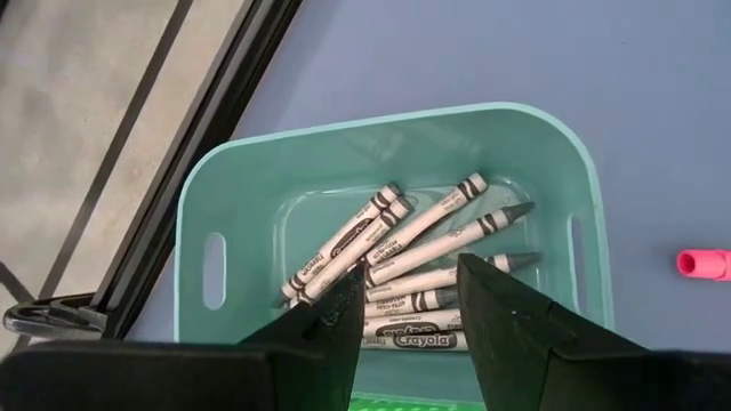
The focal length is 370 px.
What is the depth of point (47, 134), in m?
1.563
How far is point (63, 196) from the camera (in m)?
1.496
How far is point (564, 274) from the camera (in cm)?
14.1
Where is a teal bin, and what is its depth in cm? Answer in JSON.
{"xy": [278, 186], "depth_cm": 18.4}
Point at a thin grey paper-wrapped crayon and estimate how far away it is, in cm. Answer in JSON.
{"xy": [386, 194], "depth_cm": 17.9}
